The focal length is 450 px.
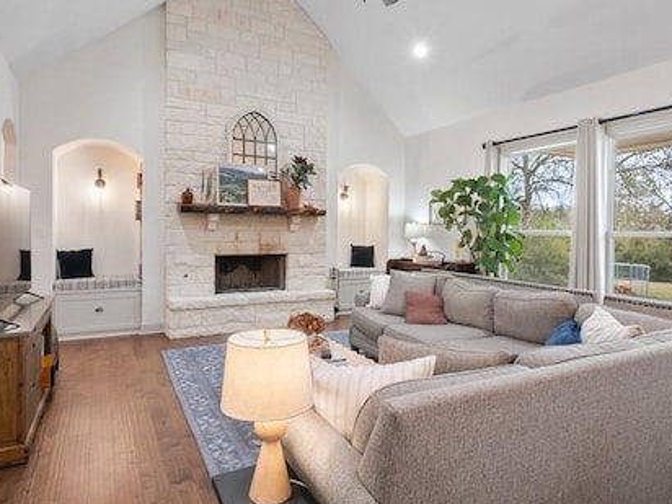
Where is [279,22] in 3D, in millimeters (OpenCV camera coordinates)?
(-746, -3065, 5890)

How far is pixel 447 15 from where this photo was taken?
4679mm

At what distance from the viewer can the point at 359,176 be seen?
7.61 metres

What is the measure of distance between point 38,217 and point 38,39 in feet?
6.20

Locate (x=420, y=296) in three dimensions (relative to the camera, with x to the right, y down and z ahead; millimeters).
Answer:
(774, 397, 4181)

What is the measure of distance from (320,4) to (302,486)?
568 cm

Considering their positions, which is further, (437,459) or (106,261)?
(106,261)

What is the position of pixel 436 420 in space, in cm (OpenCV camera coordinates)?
(27, 45, 124)

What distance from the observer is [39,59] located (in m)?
4.54

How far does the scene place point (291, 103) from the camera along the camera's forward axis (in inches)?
238

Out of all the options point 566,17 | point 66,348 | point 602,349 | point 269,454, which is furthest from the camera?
point 66,348

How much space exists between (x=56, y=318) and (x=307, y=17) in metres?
4.86

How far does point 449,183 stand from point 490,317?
303 centimetres

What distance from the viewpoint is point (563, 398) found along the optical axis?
146 centimetres

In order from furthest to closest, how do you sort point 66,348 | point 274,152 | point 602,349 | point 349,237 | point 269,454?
point 349,237, point 274,152, point 66,348, point 602,349, point 269,454

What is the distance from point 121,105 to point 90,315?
2.44m

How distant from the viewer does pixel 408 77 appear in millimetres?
5923

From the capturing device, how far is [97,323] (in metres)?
5.25

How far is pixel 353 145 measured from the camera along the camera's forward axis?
263 inches

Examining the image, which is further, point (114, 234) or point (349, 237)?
point (349, 237)

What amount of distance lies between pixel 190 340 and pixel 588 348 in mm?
4337

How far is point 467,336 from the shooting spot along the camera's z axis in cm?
360
